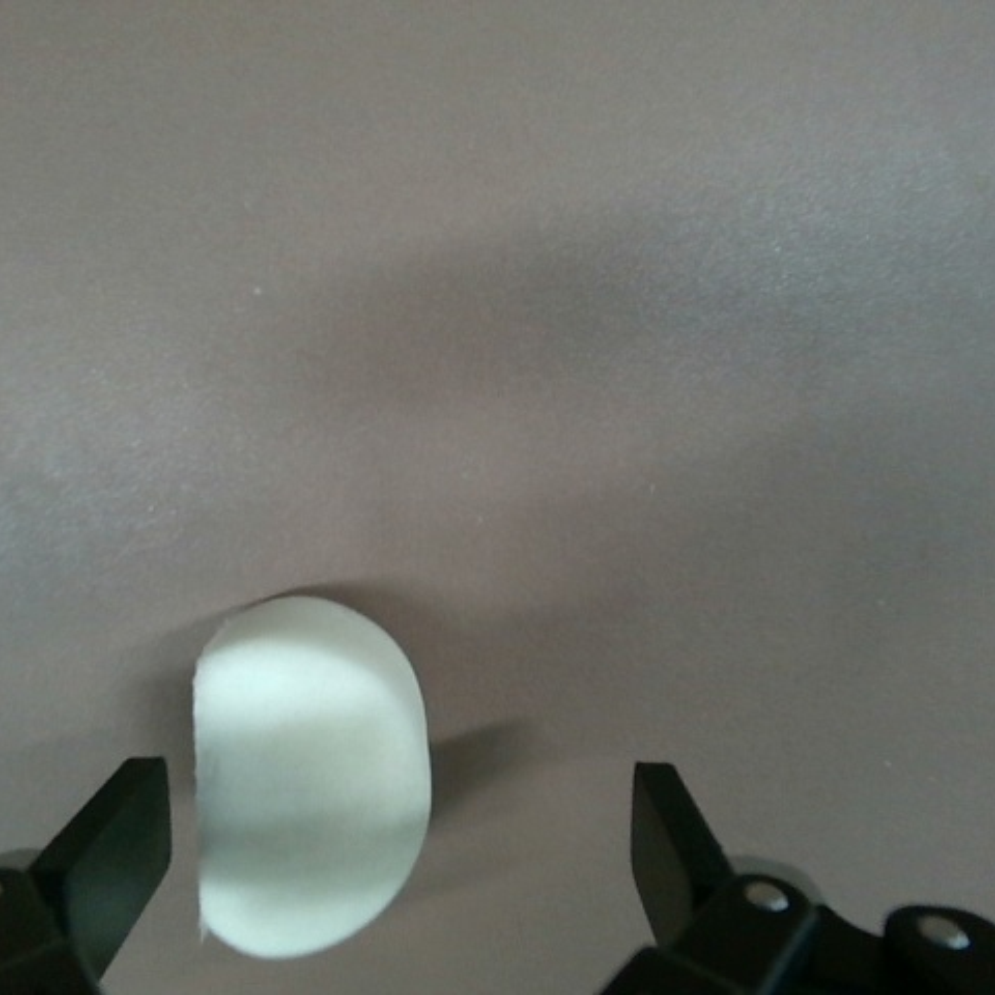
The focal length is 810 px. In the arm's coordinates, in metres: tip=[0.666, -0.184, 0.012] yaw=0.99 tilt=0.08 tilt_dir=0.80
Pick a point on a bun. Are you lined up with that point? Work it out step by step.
Bun: pixel (311, 780)
Where the gripper would land: (399, 810)
Offset right in the image ≈ -0.016 m
Offset up in the image ≈ 0.015 m
Image right, in the arm's axes = (cos(yaw), sin(yaw)) = (cos(0.99), sin(0.99)) = (0.549, 0.836)
Image up, in the arm's axes = (-sin(yaw), cos(yaw)) = (-0.836, 0.549)
Move = offset right · image right + offset up · image up = -0.016 · (0.549, 0.836) + 0.015 · (-0.836, 0.549) = (-0.021, -0.005) m
Target = tip + move = (0.666, -0.184) + (-0.021, -0.005) = (0.645, -0.189) m
Length of the move = √((-0.021)² + (-0.005)²) = 0.022 m
Lined up (within 0.02 m)? 0.022 ≥ 0.02, so no
